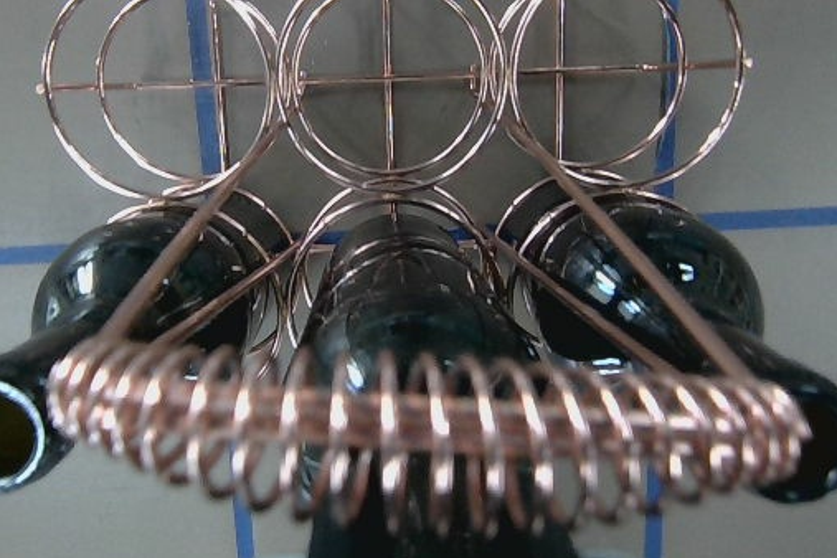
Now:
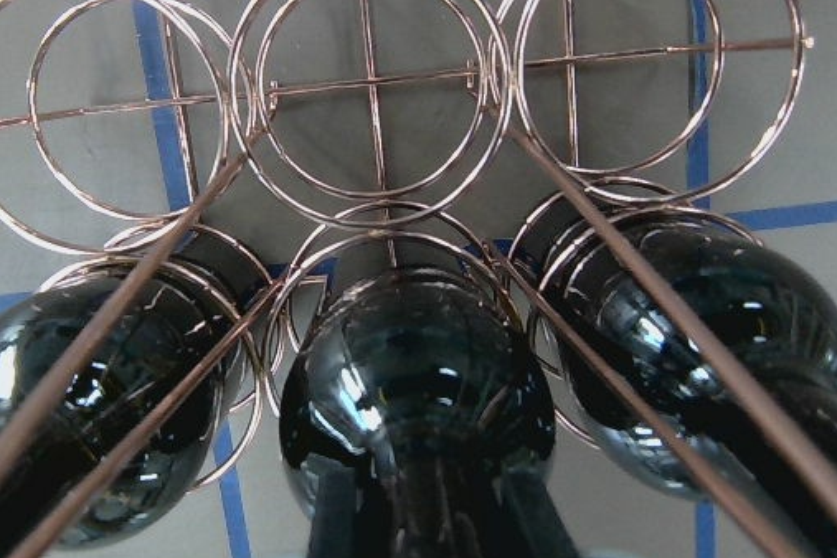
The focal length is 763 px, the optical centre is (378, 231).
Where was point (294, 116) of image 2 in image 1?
[318, 103]
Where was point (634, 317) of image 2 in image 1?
[591, 271]
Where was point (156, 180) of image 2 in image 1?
[192, 151]
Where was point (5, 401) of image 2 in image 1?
[87, 300]
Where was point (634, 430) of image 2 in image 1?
[588, 356]
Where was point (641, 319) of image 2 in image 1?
[596, 272]
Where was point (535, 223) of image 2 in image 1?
[520, 206]
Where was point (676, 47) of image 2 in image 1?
[650, 65]
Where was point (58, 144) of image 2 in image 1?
[115, 111]
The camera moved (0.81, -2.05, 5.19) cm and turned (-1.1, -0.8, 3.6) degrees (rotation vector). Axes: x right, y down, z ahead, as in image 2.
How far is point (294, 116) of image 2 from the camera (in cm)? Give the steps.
In image 1: (318, 103)
Lens distortion: small
Without the rotation = (318, 103) rotated by (1.1, 0.8, -3.6) degrees = (320, 92)
Shift in x = 320 − 294 = 26 px
Pixels from centre = 320 − 378 = -58 px
Depth = (focal length × move right − pixels from centre × move ahead) ÷ shift = (763 × 0.81 − (-58) × 5.19) ÷ 26 = (618.03 − (-301.02)) ÷ 26 = 919.05 ÷ 26 = 35.3 cm
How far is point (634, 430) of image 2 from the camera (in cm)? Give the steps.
In image 1: (588, 356)
Lens distortion: small
Without the rotation = (588, 356) rotated by (1.1, 0.8, -3.6) degrees = (606, 328)
Shift in y = 328 − 430 = -102 px
Pixels from centre = 328 − 231 = 97 px
Depth = (focal length × move down − pixels from centre × move ahead) ÷ shift = (763 × (-2.05) − 97 × 5.19) ÷ (-102) = (-1564.15 − 503.43) ÷ (-102) = -2067.58 ÷ (-102) = 20.3 cm
